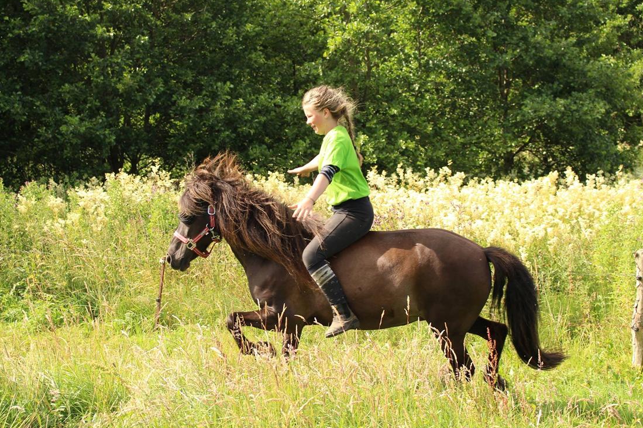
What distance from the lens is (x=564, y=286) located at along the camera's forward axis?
7113 millimetres

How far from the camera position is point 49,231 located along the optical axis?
26.4 feet

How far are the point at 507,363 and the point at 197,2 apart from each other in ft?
50.4

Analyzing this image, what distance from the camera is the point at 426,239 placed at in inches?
184

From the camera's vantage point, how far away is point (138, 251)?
813 cm

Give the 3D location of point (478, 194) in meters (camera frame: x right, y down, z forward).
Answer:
(2.16, -0.26, 8.88)

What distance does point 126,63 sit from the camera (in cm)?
1663

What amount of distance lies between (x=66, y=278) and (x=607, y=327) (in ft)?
19.7

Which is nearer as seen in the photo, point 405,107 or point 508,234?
point 508,234

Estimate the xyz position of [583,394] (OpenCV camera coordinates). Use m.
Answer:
(2.13, 1.47, 5.26)

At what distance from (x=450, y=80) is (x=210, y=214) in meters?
17.1

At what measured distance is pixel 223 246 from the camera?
327 inches

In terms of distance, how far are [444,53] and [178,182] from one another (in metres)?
9.40

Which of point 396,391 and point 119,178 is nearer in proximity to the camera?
point 396,391

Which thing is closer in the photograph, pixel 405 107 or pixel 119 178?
pixel 119 178

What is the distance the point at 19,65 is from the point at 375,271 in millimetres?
14952

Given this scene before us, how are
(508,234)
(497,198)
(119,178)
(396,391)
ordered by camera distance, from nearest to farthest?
(396,391), (508,234), (497,198), (119,178)

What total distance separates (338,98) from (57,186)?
9.68m

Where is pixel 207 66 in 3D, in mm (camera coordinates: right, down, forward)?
(-3293, -4246, 18526)

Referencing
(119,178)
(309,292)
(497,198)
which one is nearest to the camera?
(309,292)

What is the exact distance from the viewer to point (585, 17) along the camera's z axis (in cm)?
2146

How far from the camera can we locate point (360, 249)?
479 centimetres

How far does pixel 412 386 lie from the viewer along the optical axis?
4136 mm
